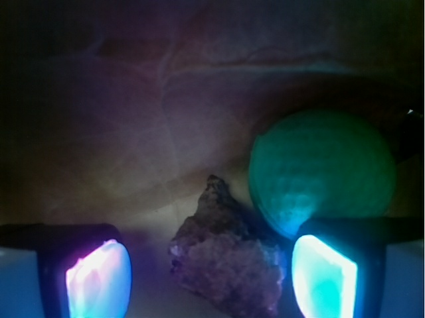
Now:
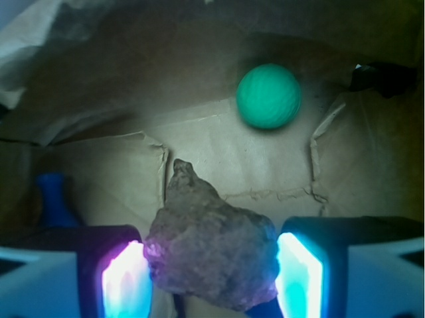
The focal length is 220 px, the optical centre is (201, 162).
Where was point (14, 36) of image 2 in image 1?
out of view
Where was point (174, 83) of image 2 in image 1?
[51, 199]
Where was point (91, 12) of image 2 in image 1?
moved
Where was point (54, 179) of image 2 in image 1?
out of view
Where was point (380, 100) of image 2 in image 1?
out of view
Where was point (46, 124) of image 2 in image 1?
out of view
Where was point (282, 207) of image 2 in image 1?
out of view
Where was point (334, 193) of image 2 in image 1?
out of view
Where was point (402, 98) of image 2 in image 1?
out of view
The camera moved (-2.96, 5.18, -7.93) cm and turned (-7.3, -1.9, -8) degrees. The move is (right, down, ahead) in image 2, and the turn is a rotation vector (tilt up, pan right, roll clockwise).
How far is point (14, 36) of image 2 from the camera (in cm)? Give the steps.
Match in image 1: out of view, so can't triangulate
Depth by eye: about 7.0 cm
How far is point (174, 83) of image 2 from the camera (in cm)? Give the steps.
Match in image 1: (51, 199)
Lens distortion: too large to triangulate
Depth by eye: about 15.2 cm
